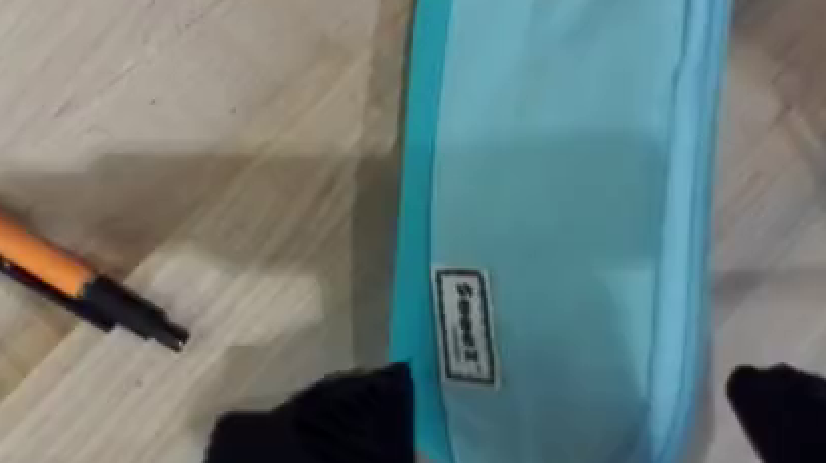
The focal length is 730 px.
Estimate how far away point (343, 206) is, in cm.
24.0
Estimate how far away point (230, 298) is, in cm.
23.5
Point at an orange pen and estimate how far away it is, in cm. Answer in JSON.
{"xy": [17, 252], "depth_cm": 21.4}
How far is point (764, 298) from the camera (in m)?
0.276
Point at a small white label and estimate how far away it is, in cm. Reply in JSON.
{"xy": [464, 311], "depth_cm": 20.4}
